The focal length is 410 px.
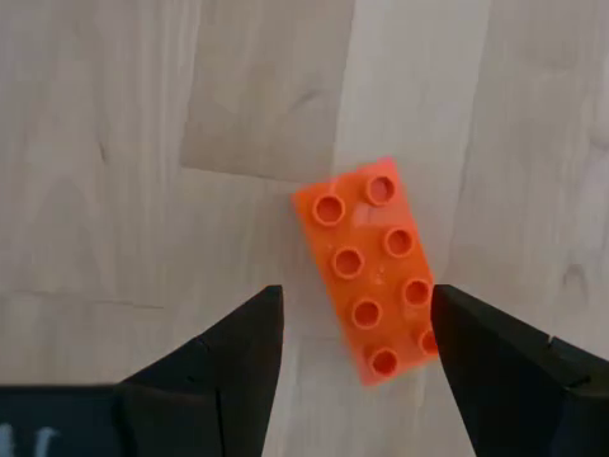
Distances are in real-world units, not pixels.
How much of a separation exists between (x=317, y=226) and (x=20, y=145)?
88mm

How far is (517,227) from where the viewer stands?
0.141 metres

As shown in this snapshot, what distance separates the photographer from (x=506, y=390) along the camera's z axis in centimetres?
7.0

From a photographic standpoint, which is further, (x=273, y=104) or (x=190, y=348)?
(x=273, y=104)

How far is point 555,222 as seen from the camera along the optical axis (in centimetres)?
14.2

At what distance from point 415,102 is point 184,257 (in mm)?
89

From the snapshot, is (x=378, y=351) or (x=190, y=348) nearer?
(x=190, y=348)

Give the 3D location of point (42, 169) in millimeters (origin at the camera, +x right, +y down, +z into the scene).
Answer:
(-76, -17, 121)

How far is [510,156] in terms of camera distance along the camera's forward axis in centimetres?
13.9

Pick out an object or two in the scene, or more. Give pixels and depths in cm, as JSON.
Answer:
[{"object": "orange block", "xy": [373, 272], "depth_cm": 12.3}]

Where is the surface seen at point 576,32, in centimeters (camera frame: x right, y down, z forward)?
(9.4, -6.8, 13.8)

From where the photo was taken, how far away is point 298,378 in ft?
0.441

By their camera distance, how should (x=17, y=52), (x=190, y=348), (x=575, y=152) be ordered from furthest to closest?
(x=575, y=152) > (x=17, y=52) > (x=190, y=348)

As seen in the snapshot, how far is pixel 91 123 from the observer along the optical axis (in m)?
0.121

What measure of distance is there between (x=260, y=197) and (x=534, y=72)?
0.336 ft

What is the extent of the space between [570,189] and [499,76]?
0.156 feet

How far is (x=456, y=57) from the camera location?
13.4cm

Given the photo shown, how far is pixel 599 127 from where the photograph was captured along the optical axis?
142 mm
